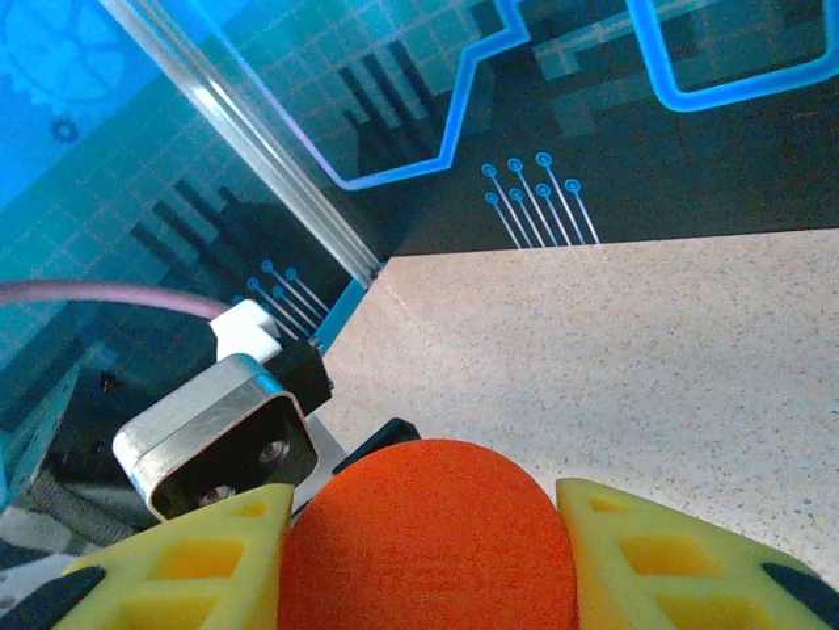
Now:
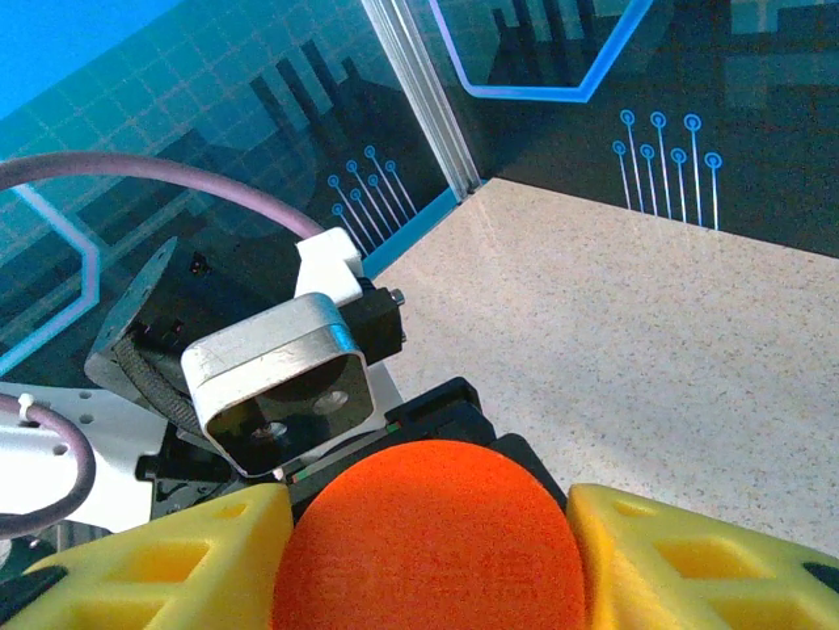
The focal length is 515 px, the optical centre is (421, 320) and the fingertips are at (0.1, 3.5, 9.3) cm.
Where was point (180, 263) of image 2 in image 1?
[87, 384]
